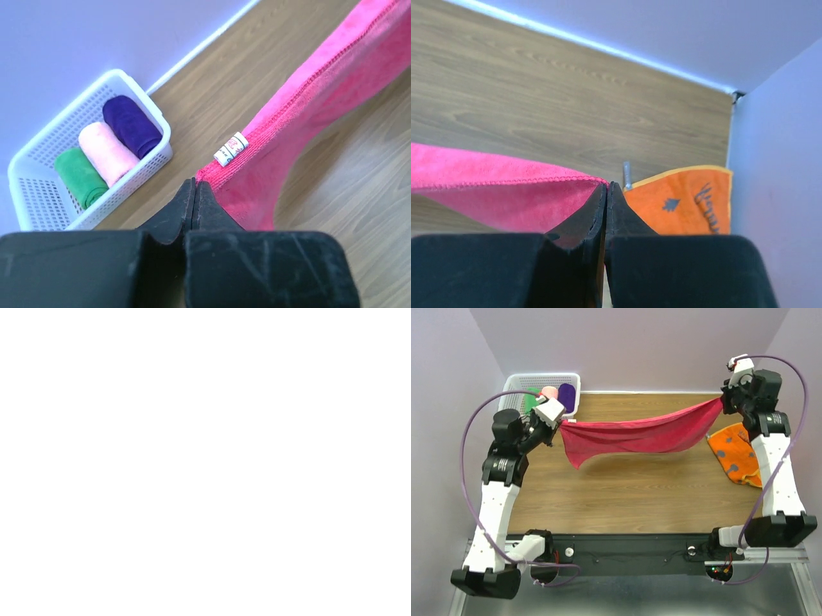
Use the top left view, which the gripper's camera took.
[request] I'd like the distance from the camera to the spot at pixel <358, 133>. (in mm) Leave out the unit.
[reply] 443
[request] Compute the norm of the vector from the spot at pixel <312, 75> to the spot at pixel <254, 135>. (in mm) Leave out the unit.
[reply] 54
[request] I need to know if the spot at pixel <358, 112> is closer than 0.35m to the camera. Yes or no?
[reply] No
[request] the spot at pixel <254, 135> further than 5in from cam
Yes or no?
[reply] Yes
